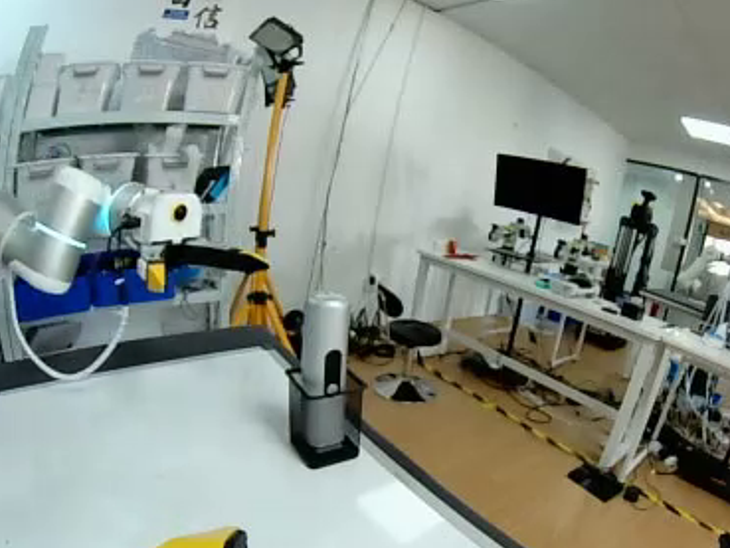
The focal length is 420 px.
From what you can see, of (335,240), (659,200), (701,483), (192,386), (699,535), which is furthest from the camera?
(659,200)

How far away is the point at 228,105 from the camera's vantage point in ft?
5.871

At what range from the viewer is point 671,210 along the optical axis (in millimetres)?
4619

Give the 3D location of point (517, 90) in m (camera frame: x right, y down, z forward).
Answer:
(1.324, -1.848, 3.599)

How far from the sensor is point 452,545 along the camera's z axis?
13.14 inches

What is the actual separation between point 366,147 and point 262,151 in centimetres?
78.1

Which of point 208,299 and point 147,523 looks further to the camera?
point 208,299

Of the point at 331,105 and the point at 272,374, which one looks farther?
the point at 331,105

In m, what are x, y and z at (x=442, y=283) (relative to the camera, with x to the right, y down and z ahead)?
(0.650, 0.082, 3.492)

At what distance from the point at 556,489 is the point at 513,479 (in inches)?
7.97

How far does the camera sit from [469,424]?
79.84 inches

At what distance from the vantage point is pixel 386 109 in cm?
291.4

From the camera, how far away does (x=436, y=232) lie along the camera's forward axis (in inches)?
135.19

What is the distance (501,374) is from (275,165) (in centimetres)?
205.5

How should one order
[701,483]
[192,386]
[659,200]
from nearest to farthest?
[192,386], [701,483], [659,200]

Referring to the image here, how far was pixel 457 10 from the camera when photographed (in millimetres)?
2851

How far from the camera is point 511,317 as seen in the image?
3.973m

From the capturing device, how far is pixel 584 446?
5.955ft

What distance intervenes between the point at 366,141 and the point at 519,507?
8.130ft

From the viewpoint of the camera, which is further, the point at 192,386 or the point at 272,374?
the point at 272,374

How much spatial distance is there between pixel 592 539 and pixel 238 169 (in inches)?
88.69

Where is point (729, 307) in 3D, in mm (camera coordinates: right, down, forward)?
(2237, 102, 1877)

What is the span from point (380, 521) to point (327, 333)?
0.670ft
